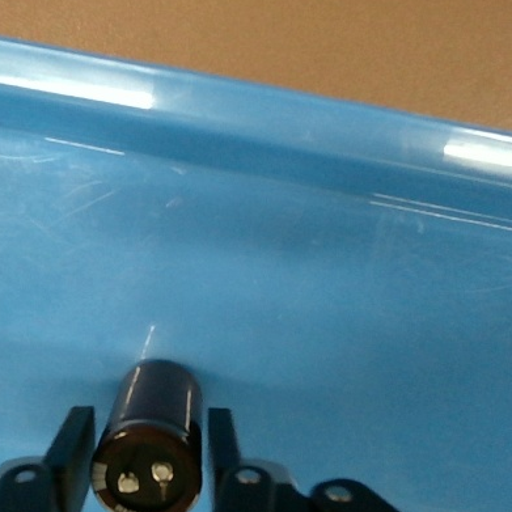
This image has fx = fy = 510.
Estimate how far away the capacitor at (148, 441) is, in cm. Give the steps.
Actual size ≈ 2.8 cm
Opposite edges: (100, 441), (201, 441)
Size in pixels = 201 - 100 = 101 px
Depth = focal length × actual size / size in pixels = 510 × 2.8 / 101 = 14.1 cm
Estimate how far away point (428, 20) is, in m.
0.15
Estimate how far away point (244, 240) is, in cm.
16.7
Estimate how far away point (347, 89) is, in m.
0.16
